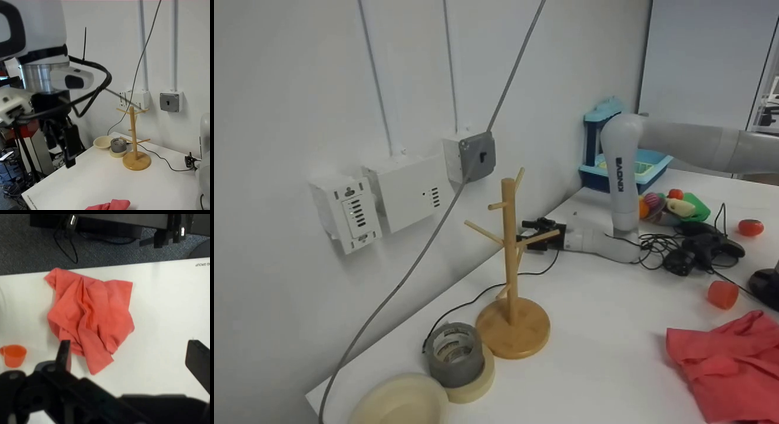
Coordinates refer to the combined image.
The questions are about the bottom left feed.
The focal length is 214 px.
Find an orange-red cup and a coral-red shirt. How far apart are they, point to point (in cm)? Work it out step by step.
Orange-red cup: pixel (14, 355), depth ≈ 56.5 cm
Coral-red shirt: pixel (93, 310), depth ≈ 48.7 cm
Difference in the image plane ≈ 23.7 cm
Depth difference = 56.5 - 48.7 = 7.8 cm
Total distance = √(difference in the image plane² + depth difference²) = √(23.7² + 7.8²) = 25.0 cm
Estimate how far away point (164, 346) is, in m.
0.63
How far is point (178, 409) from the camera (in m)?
0.09
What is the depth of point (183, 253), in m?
1.38
